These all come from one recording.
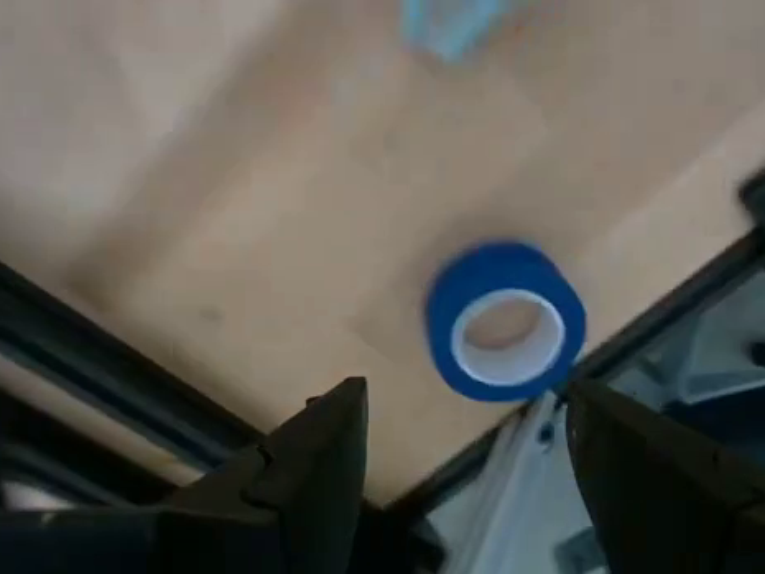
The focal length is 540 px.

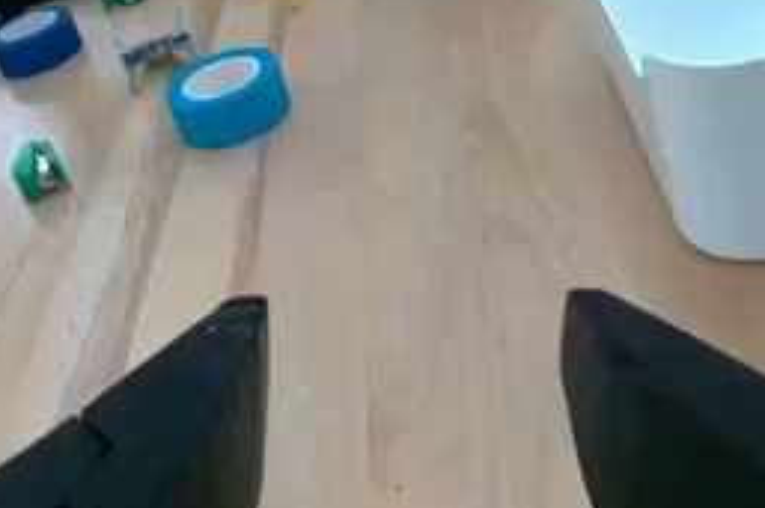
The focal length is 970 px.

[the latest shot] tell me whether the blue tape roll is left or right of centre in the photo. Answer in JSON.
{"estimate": "left"}

